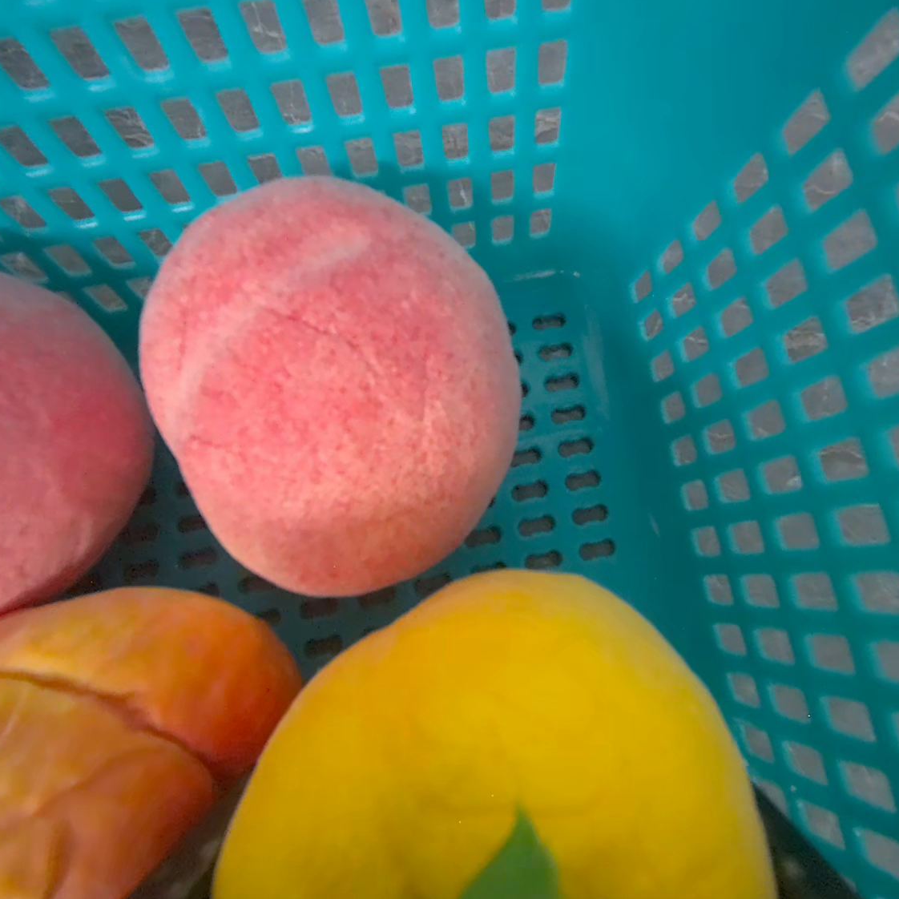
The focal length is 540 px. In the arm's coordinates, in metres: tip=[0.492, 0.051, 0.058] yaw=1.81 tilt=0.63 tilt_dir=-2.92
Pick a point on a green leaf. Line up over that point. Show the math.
Green leaf: pixel (514, 864)
Where the gripper would land: (494, 729)
Gap right in the picture ≈ 0.002 m
Gap up in the picture ≈ 0.001 m
Picture right, in the arm's axes = (cos(yaw), sin(yaw)) = (cos(1.81), sin(1.81)) = (-0.237, 0.972)
Picture up, in the arm's axes = (-sin(yaw), cos(yaw)) = (-0.972, -0.237)
Move = gap right · picture right + gap up · picture up = 0.002 · (-0.237, 0.972) + 0.001 · (-0.972, -0.237) = (-0.001, 0.002) m
Target = tip + move = (0.492, 0.051) + (-0.001, 0.002) = (0.491, 0.053) m
Length of the move = √((-0.001)² + 0.002²) = 0.002 m
Lined up before the move (within 0.02 m)? 0.002 < 0.02, so yes
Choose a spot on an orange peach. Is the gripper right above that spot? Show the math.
Orange peach: pixel (76, 735)
Where the gripper would land: (494, 729)
Gap right in the picture ≈ -0.062 m
Gap up in the picture ≈ 0.004 m
Picture right, in the arm's axes = (cos(yaw), sin(yaw)) = (cos(1.81), sin(1.81)) = (-0.237, 0.972)
Picture up, in the arm's axes = (-sin(yaw), cos(yaw)) = (-0.972, -0.237)
Move = gap right · picture right + gap up · picture up = -0.062 · (-0.237, 0.972) + 0.004 · (-0.972, -0.237) = (0.011, -0.061) m
Target = tip + move = (0.492, 0.051) + (0.011, -0.061) = (0.503, -0.010) m
Length of the move = √(0.011² + (-0.061)²) = 0.062 m
Lined up (within 0.02 m)? 0.062 ≥ 0.02, so no
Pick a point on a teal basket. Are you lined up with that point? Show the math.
Teal basket: pixel (861, 207)
Where the gripper would land: (494, 729)
Gap right in the picture ≈ 0.058 m
Gap up in the picture ≈ 0.079 m
Picture right, in the arm's axes = (cos(yaw), sin(yaw)) = (cos(1.81), sin(1.81)) = (-0.237, 0.972)
Picture up, in the arm's axes = (-sin(yaw), cos(yaw)) = (-0.972, -0.237)
Move = gap right · picture right + gap up · picture up = 0.058 · (-0.237, 0.972) + 0.079 · (-0.972, -0.237) = (-0.091, 0.038) m
Target = tip + move = (0.492, 0.051) + (-0.091, 0.038) = (0.401, 0.089) m
Length of the move = √((-0.091)² + 0.038²) = 0.099 m
Lined up (within 0.02 m)? 0.099 ≥ 0.02, so no
